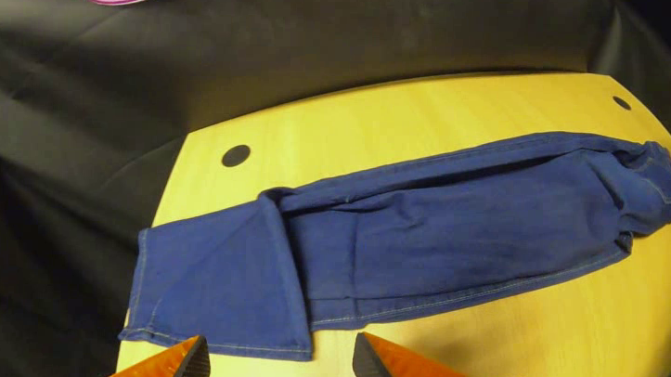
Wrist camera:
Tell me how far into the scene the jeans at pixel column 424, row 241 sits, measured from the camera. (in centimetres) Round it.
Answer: 27
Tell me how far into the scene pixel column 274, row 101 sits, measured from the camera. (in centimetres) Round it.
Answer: 48
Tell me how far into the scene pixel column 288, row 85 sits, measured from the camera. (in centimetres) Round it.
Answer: 46
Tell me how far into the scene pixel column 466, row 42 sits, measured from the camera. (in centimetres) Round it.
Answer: 41
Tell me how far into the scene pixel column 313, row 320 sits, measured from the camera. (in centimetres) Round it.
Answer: 24
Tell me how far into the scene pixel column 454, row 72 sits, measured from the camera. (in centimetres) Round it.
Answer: 47
